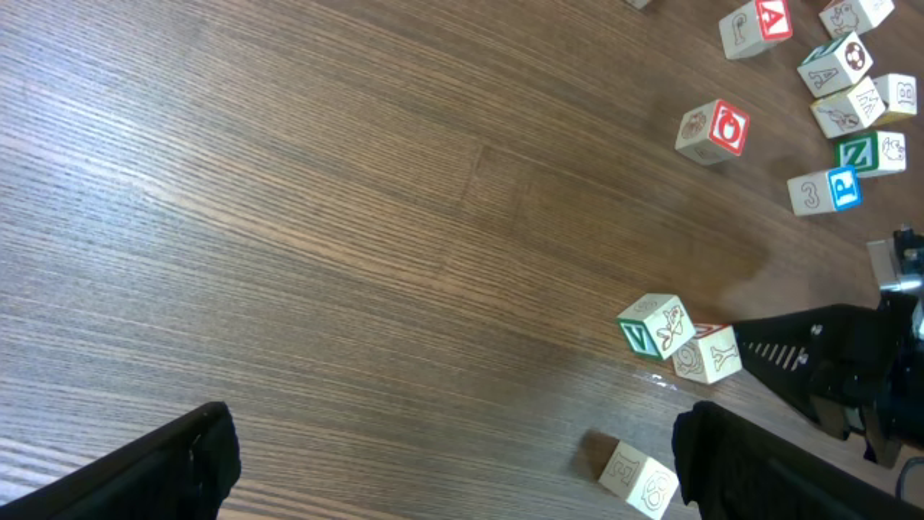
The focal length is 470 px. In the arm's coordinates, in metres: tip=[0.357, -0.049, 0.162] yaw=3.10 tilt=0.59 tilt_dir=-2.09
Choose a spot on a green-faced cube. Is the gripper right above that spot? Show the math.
Green-faced cube: pixel (871, 152)
Where the gripper would land: (366, 339)
Error right in the picture ≈ 0.373 m
Error up in the picture ≈ 0.138 m
Picture right, in the arm's axes = (cos(yaw), sin(yaw)) = (cos(3.10), sin(3.10)) = (-0.999, 0.042)
Picture up, in the arm's axes = (-sin(yaw), cos(yaw)) = (-0.042, -0.999)
Move = error right * picture right + error up * picture up = 0.373 * (-0.999, 0.042) + 0.138 * (-0.042, -0.999) = (-0.378, -0.122) m
Goal = tip + move = (0.357, -0.049) + (-0.378, -0.122) = (-0.021, -0.171) m
Distance to move = sqrt((-0.378)^2 + (-0.122)^2) = 0.397 m
Lined up (within 0.02 m)? 0.397 >= 0.02, so no
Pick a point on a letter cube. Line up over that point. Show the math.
Letter cube: pixel (637, 477)
Where the gripper would land: (366, 339)
Error right in the picture ≈ 0.158 m
Error up in the picture ≈ -0.082 m
Picture right, in the arm's axes = (cos(yaw), sin(yaw)) = (cos(3.10), sin(3.10)) = (-0.999, 0.042)
Picture up, in the arm's axes = (-sin(yaw), cos(yaw)) = (-0.042, -0.999)
Move = error right * picture right + error up * picture up = 0.158 * (-0.999, 0.042) + (-0.082) * (-0.042, -0.999) = (-0.154, 0.089) m
Goal = tip + move = (0.357, -0.049) + (-0.154, 0.089) = (0.203, 0.040) m
Distance to move = sqrt((-0.154)^2 + 0.089^2) = 0.178 m
Lined up before the move (within 0.02 m)? 0.178 >= 0.02, so no
